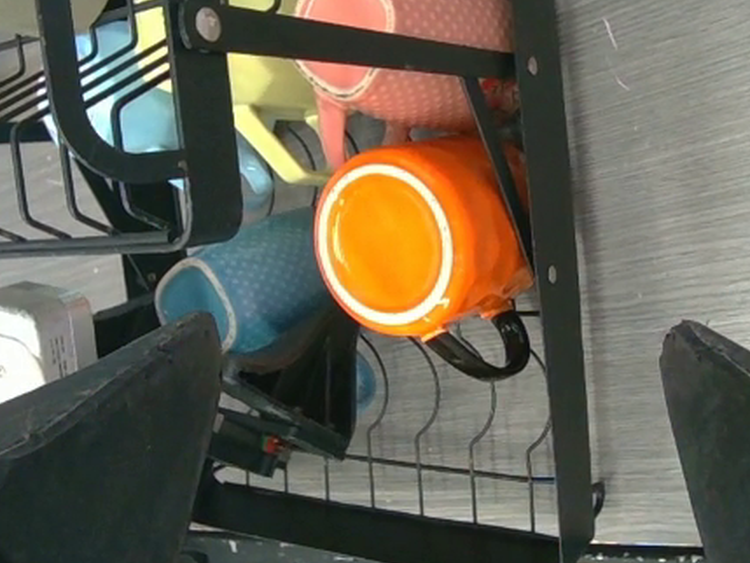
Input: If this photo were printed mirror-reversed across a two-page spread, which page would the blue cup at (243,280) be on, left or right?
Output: Right.
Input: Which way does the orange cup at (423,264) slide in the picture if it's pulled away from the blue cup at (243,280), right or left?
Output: Right.
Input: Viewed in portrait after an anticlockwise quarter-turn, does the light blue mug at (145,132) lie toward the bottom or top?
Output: Bottom.
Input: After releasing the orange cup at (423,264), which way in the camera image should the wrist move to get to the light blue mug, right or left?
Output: Left.
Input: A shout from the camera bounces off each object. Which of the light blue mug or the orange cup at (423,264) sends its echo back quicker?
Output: The light blue mug.
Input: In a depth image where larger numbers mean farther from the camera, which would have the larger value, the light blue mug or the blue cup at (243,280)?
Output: The blue cup.
